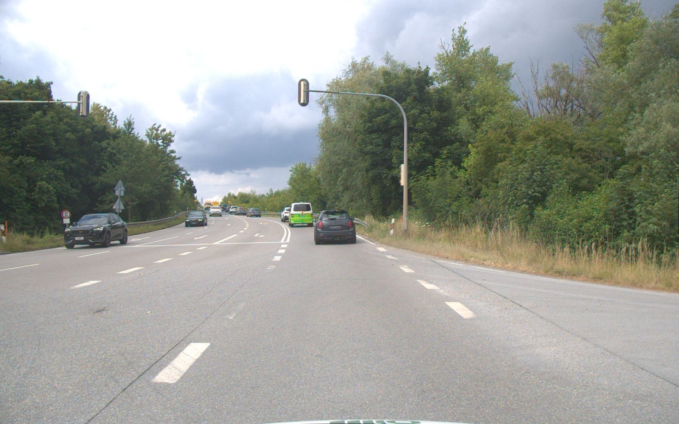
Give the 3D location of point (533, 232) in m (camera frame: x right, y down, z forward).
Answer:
(5.67, 0.69, 17.18)

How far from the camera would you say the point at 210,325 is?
753cm

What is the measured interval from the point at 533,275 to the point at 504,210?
6.31 m

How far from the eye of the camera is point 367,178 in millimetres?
39695

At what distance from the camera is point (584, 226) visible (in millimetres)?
15512

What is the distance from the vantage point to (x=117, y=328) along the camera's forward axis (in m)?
7.38

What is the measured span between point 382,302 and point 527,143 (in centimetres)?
1698

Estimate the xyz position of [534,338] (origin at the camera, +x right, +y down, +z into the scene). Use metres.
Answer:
(2.29, 1.50, 6.89)

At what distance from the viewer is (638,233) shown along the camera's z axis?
1501 centimetres

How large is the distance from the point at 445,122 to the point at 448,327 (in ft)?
99.1

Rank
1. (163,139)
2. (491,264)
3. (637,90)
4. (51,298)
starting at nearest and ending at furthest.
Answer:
(51,298), (491,264), (637,90), (163,139)

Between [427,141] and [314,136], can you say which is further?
[314,136]

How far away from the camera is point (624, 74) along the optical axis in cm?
2799

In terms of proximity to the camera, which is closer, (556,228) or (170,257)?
(556,228)

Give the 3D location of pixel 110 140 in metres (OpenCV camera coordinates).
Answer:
(-23.10, -6.37, 56.34)

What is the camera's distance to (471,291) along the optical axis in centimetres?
1067

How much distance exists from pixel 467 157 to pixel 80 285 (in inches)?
1111

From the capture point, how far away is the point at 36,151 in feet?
165

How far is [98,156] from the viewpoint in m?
54.1

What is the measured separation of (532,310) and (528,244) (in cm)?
904

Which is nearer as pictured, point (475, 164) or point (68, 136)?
point (475, 164)

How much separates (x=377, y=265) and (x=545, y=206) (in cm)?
743

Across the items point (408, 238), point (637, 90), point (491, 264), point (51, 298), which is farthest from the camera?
point (637, 90)
